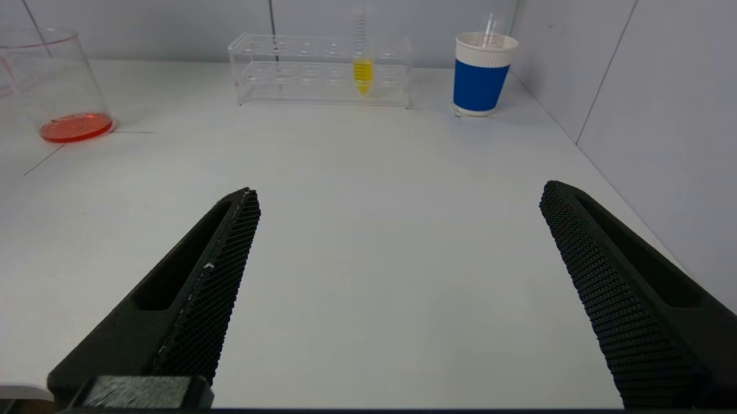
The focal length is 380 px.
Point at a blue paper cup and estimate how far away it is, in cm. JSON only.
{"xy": [482, 62], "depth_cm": 45.2}
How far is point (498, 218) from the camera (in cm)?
33.5
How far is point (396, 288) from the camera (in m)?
0.269
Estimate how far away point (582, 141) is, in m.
0.437
